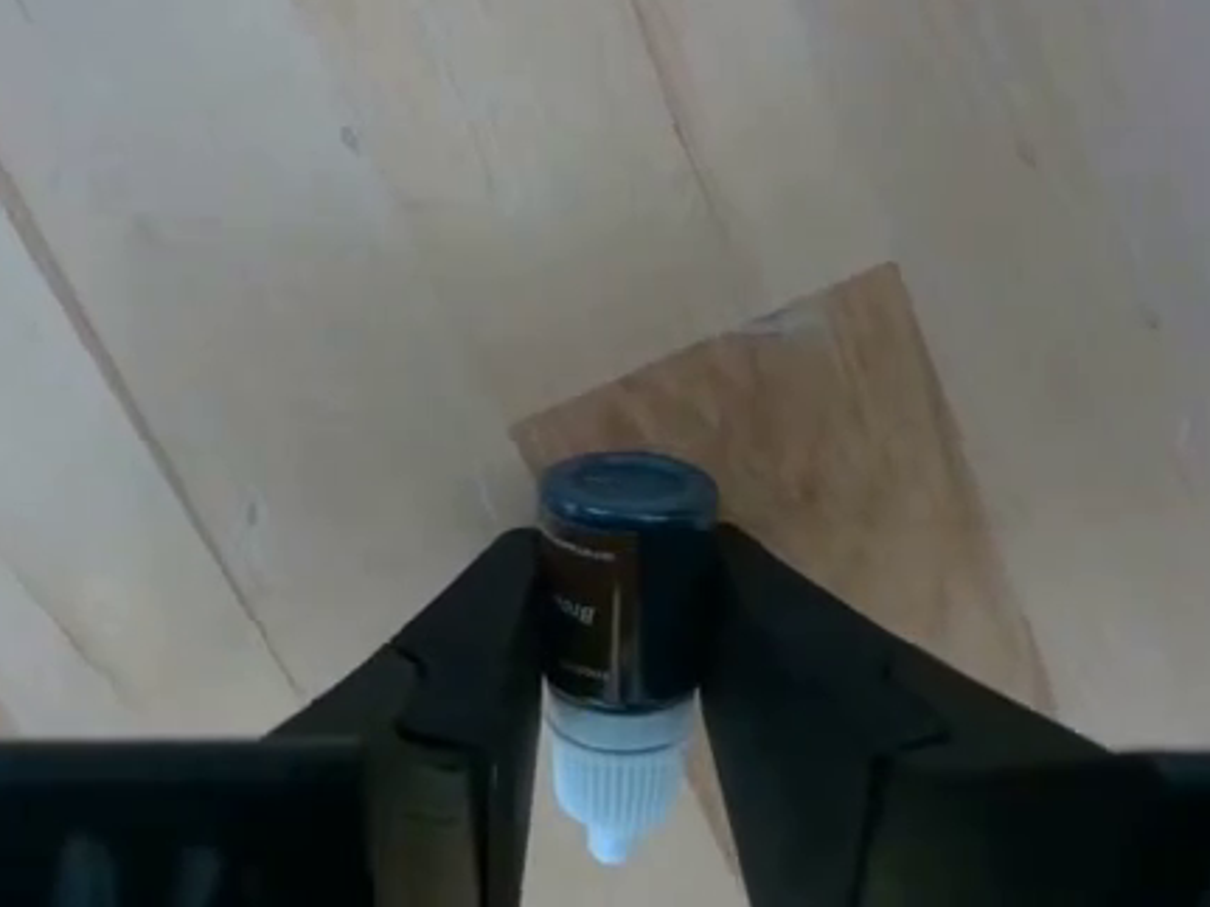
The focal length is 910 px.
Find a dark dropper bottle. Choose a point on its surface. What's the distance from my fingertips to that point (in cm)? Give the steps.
Where the fingertips would meet: pixel (626, 574), depth ~ 11.0 cm
Dark dropper bottle: pixel (619, 585), depth ~ 8.9 cm
Forward = object depth - fingertip depth = 8.9 - 11.0 = -2.1 cm
Right of the fingertips ~ -0.3 cm
Down from the fingertips ~ -0.2 cm
Total distance = sqrt(forward**2 + right**2 + down**2) = sqrt((-2.1)**2 + (-0.3)**2 + (-0.2)**2) = 2.1 cm
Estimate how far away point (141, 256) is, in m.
0.102
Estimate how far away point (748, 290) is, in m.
0.093
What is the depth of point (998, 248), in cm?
8.8
